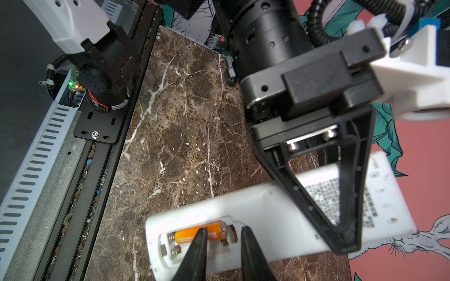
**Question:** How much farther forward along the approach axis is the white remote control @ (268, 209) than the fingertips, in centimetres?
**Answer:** about 1.8 cm

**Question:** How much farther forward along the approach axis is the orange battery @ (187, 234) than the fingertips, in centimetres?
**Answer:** about 1.6 cm

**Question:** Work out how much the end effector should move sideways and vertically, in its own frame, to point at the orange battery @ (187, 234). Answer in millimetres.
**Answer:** left: 25 mm / down: 21 mm

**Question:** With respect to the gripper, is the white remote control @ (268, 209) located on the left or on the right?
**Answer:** right

